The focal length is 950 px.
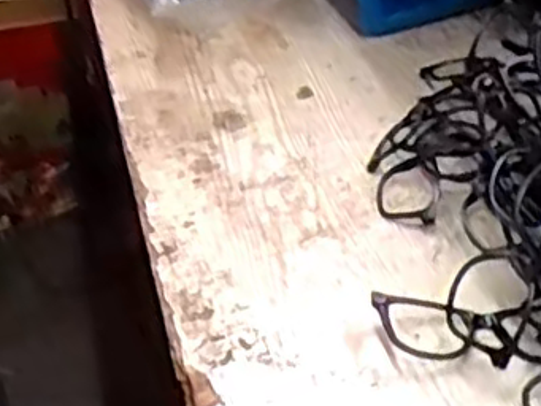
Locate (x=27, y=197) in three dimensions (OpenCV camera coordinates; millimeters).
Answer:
(-545, -15, 2200)

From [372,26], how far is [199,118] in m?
0.257

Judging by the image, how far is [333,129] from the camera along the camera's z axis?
34.48 inches

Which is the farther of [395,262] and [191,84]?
[191,84]

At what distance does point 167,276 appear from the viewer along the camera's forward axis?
2.347 ft

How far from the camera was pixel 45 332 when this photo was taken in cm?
200.9

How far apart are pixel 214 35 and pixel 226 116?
0.166 meters

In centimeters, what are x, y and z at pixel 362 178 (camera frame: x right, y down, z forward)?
(7.9, -2.1, 81.0)

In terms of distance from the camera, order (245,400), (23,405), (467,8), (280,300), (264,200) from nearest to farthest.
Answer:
1. (245,400)
2. (280,300)
3. (264,200)
4. (467,8)
5. (23,405)

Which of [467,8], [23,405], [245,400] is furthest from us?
[23,405]

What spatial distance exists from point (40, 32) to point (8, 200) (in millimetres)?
511

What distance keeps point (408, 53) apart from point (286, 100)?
0.490ft

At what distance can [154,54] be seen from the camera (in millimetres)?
991

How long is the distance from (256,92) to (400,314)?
14.47 inches

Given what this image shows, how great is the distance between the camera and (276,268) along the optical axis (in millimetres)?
723

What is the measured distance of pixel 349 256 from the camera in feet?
2.395

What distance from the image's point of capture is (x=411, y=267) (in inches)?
28.05

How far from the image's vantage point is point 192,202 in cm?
79.4

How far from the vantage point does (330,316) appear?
2.191 ft

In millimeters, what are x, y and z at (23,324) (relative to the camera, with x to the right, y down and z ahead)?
(-508, 248, 2033)

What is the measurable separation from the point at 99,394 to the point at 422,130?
4.256ft

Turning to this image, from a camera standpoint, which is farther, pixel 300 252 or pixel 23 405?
pixel 23 405
